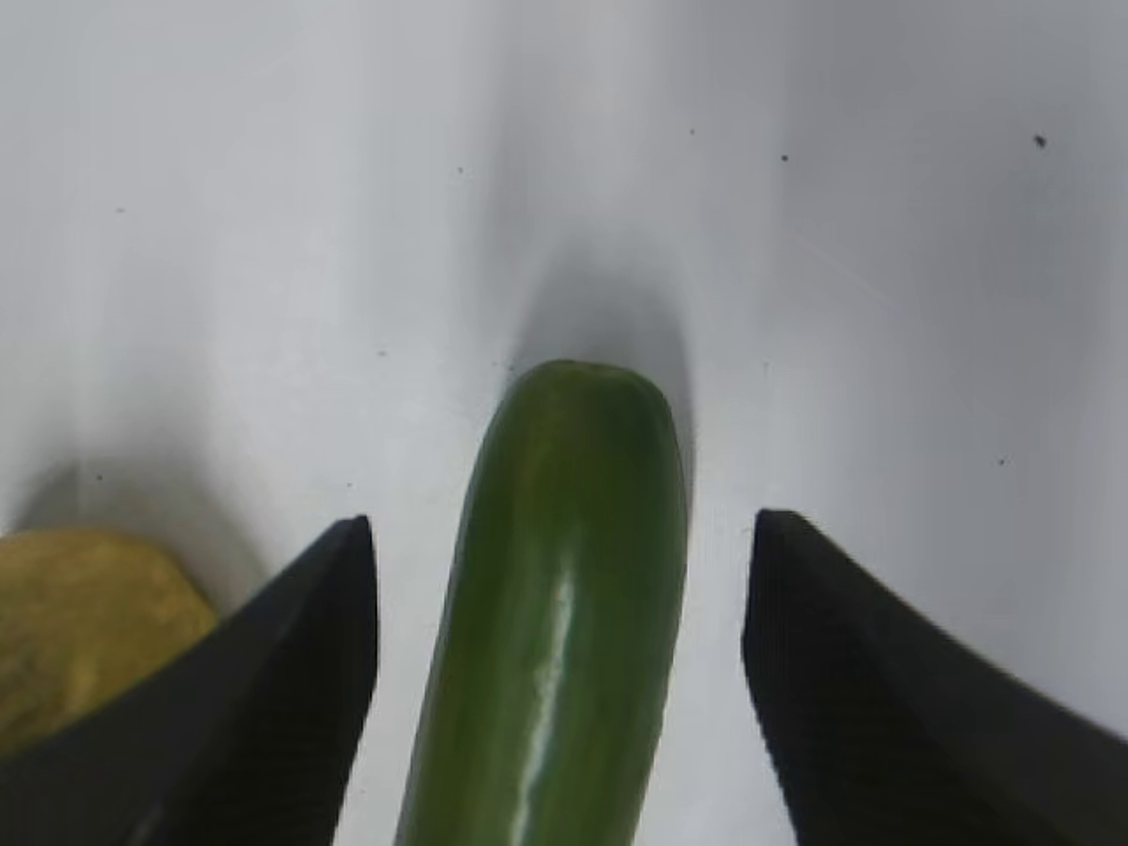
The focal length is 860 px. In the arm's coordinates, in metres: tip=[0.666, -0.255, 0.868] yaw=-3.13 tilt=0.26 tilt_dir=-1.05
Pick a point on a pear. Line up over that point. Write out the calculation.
Pear: at (81, 628)
Going straight down, the gripper lands at: (578, 505)
Error right in the picture ≈ -0.090 m
Error up in the picture ≈ -0.024 m
Picture right, in the arm's axes = (cos(yaw), sin(yaw)) = (cos(-3.13), sin(-3.13)) = (-1.000, -0.012)
Picture up, in the arm's axes = (-sin(yaw), cos(yaw)) = (0.012, -1.000)
Move = error right × picture right + error up × picture up = -0.090 × (-1.000, -0.012) + (-0.024) × (0.012, -1.000) = (0.090, 0.025) m
New position = tip + move = (0.666, -0.255) + (0.090, 0.025) = (0.756, -0.230) m
Length of the move = √(0.090² + 0.025²) = 0.093 m
Lined up before moving (within 0.02 m)? 0.093 ≥ 0.02, so no
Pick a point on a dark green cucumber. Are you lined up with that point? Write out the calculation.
Dark green cucumber: at (561, 615)
Going straight down, the gripper lands at: (578, 505)
Error right in the picture ≈ -0.003 m
Error up in the picture ≈ -0.019 m
Picture right, in the arm's axes = (cos(yaw), sin(yaw)) = (cos(-3.13), sin(-3.13)) = (-1.000, -0.012)
Picture up, in the arm's axes = (-sin(yaw), cos(yaw)) = (0.012, -1.000)
Move = error right × picture right + error up × picture up = -0.003 × (-1.000, -0.012) + (-0.019) × (0.012, -1.000) = (0.003, 0.019) m
New position = tip + move = (0.666, -0.255) + (0.003, 0.019) = (0.669, -0.236) m
Length of the move = √(0.003² + 0.019²) = 0.019 m
Lined up (within 0.02 m)? 0.019 < 0.02, so yes
